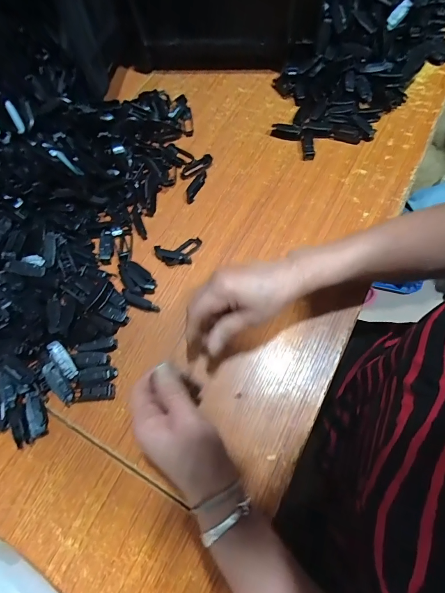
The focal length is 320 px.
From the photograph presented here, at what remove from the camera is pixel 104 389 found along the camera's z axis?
14.55 inches

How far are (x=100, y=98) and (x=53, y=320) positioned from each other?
35.2cm

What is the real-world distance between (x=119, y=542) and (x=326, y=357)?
29.4 cm

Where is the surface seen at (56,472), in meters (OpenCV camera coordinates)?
(-0.184, 0.196, 0.355)

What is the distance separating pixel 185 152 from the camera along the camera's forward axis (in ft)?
1.675

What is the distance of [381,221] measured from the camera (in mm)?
438

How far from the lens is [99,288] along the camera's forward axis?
419mm

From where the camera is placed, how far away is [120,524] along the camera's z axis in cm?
33.1

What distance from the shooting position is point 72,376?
373 mm

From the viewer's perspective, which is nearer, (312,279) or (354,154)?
(312,279)

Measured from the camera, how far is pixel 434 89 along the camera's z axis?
0.522 m

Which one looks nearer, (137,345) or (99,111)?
(137,345)

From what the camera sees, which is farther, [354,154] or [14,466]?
[354,154]

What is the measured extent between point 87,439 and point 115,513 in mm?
83

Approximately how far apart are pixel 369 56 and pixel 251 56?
0.641 feet

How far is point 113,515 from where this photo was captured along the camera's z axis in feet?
1.098

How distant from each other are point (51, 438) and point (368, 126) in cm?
61.2

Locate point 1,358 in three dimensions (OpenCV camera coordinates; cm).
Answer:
(-25.7, 7.2, 37.1)

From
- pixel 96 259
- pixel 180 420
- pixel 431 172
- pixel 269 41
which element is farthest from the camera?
pixel 431 172

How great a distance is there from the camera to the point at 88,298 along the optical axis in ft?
1.345

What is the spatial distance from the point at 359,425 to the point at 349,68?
20.47 inches

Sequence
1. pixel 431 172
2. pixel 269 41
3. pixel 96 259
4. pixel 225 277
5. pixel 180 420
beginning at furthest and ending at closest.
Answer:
1. pixel 431 172
2. pixel 269 41
3. pixel 96 259
4. pixel 225 277
5. pixel 180 420

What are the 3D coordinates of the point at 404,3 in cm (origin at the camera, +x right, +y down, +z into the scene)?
(27.8, -44.6, 48.5)
